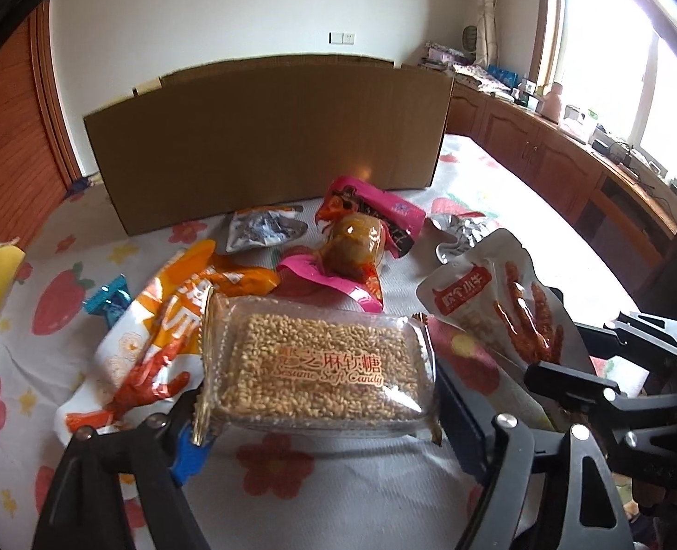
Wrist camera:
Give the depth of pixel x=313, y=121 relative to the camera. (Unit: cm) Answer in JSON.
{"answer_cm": 19.4}
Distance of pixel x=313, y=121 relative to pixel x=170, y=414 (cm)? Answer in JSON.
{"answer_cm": 20.6}
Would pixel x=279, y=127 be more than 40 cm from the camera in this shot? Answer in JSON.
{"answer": false}
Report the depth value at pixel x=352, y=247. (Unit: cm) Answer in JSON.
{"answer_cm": 16.0}
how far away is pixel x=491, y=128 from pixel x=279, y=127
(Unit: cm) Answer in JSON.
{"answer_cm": 156.1}
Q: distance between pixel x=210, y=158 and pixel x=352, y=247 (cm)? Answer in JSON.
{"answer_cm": 13.2}
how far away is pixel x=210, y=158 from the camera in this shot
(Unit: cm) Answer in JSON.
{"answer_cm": 18.9}
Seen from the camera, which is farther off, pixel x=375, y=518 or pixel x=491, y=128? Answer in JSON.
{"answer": "pixel x=491, y=128"}
